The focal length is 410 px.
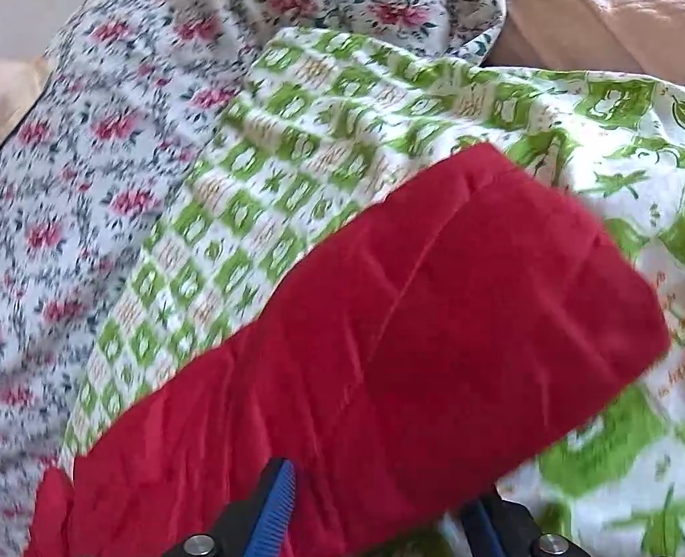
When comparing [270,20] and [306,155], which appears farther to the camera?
[270,20]

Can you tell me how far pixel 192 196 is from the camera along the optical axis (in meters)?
0.375

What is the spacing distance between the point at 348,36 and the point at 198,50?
6.95 inches

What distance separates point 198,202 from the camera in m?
0.367

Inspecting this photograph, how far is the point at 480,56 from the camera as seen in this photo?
1.003 feet

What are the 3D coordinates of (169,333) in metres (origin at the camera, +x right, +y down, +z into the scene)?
(-0.153, 0.043, 0.335)

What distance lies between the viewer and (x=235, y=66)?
0.395 metres

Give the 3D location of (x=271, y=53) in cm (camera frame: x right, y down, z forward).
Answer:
(-7.3, -22.8, 36.0)

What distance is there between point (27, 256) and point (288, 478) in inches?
18.15

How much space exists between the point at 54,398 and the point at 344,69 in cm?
49.0

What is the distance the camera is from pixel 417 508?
0.281ft

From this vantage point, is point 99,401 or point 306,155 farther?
point 99,401

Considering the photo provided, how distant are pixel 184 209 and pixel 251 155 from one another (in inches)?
3.49

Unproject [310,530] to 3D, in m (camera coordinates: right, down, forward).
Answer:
(-0.010, 0.069, 0.097)

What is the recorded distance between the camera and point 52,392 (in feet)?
1.327

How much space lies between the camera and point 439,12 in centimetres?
32.1

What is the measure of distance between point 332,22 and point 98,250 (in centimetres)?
33.3

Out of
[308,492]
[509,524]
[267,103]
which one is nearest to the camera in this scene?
[509,524]

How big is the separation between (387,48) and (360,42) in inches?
1.37

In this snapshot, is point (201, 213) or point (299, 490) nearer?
point (299, 490)

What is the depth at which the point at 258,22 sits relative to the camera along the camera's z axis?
374 millimetres

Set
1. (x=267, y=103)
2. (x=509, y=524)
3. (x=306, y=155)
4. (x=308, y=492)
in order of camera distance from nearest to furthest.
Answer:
(x=509, y=524) < (x=308, y=492) < (x=306, y=155) < (x=267, y=103)

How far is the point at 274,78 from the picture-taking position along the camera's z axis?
1.160ft
